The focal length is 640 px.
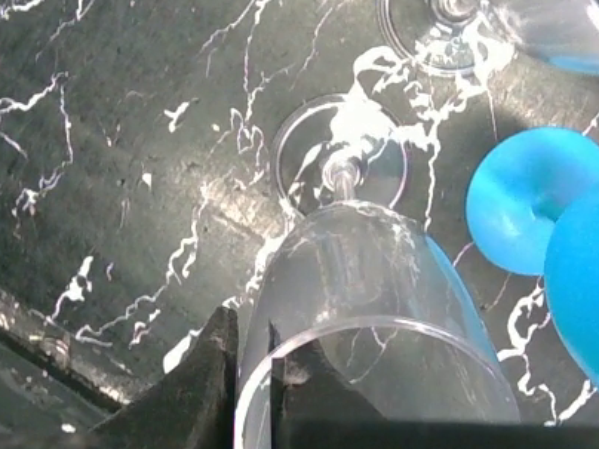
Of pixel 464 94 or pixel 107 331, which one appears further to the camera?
pixel 107 331

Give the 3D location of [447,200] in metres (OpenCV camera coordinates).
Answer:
(0.073, -0.011, 0.320)

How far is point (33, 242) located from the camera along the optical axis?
1.083ft

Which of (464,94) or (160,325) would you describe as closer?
(464,94)

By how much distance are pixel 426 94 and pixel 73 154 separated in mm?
174

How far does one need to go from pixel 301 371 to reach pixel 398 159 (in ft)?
0.737

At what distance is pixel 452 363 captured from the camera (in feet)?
0.387

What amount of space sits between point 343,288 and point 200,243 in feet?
0.711

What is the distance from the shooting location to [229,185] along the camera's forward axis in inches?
12.62

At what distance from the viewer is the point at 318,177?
1.044ft

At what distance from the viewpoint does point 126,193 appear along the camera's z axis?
323mm

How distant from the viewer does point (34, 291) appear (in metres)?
0.337

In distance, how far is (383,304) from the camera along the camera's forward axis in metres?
0.113

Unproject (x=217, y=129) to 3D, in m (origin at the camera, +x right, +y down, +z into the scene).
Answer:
(-0.040, -0.046, 0.314)

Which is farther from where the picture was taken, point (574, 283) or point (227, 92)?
point (227, 92)

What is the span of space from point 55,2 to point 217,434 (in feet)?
0.906

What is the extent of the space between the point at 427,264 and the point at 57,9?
241 mm

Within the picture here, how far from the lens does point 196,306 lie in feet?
1.104

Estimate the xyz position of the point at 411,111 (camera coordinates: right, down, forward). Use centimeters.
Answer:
(5.3, -5.3, 31.0)

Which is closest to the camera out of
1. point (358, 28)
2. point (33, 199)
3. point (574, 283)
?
point (574, 283)

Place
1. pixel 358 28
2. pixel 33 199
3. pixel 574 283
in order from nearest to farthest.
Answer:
pixel 574 283, pixel 358 28, pixel 33 199

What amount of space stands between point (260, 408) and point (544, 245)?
241mm

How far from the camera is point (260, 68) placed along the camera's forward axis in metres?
0.306
